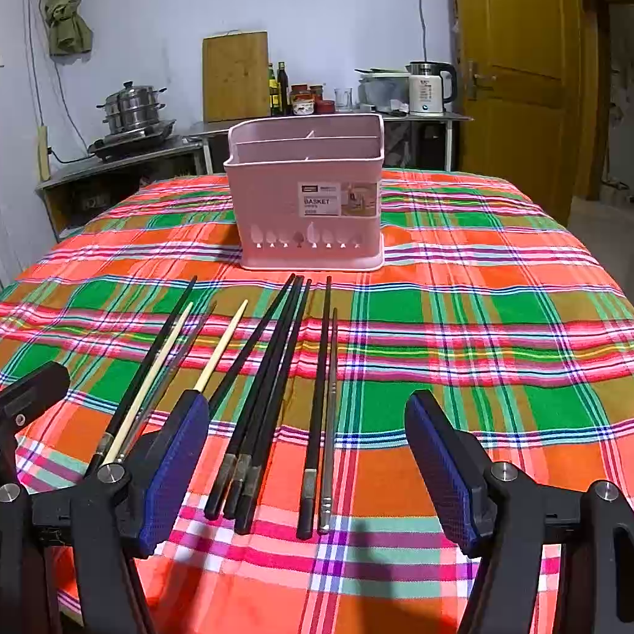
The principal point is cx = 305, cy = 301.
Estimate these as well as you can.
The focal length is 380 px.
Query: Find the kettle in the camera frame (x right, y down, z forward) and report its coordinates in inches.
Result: [19.9, -32.4, 51.9]
